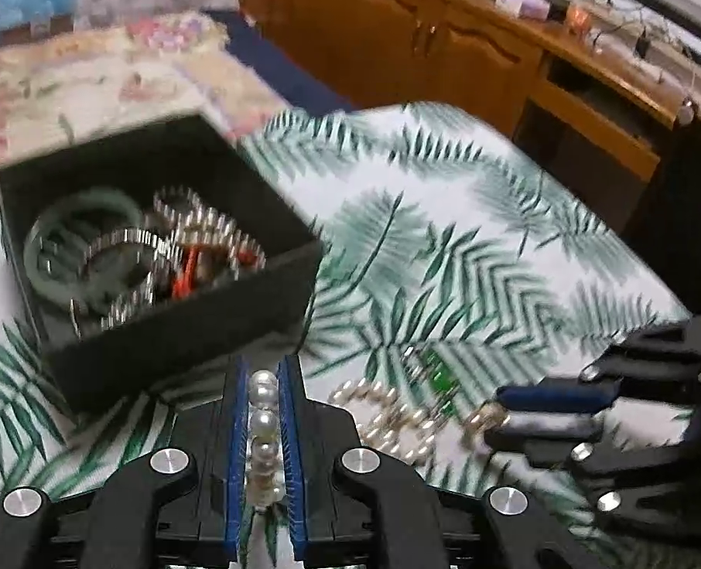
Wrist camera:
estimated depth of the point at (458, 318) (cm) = 27.7
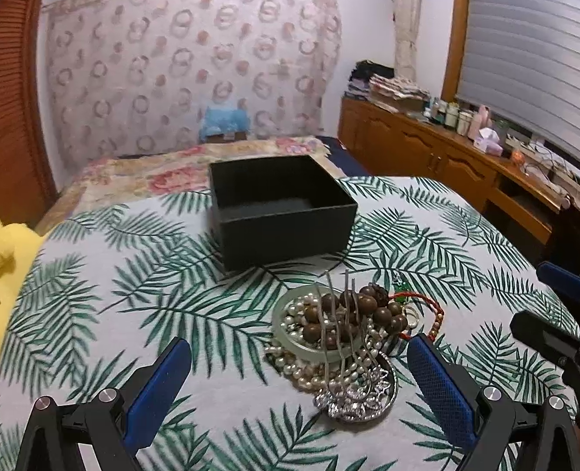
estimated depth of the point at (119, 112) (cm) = 153.4
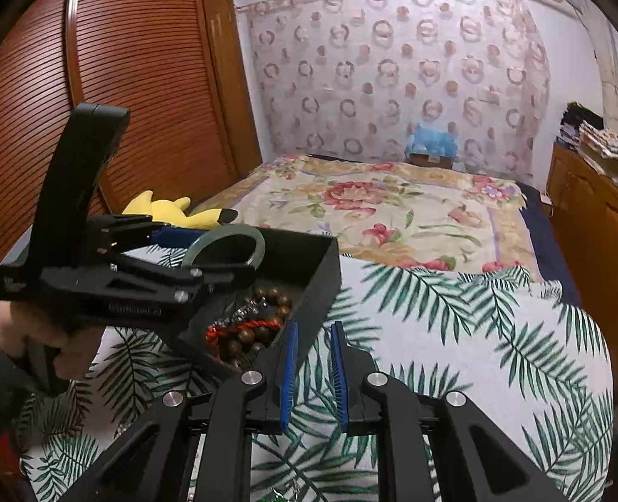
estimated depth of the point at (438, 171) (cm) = 109.3
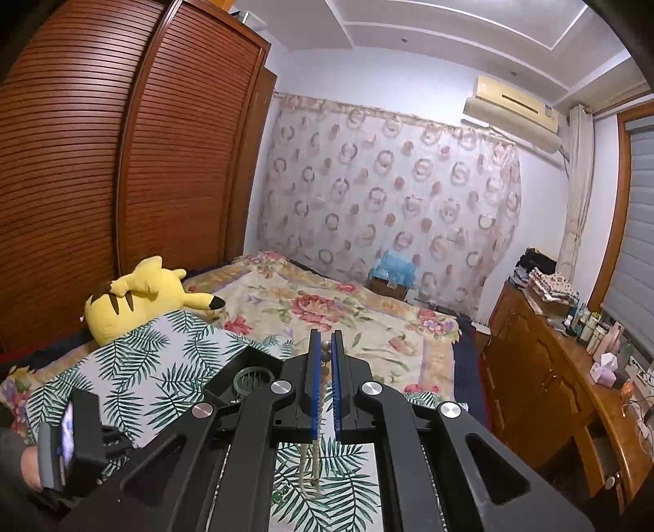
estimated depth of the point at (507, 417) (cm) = 104.6
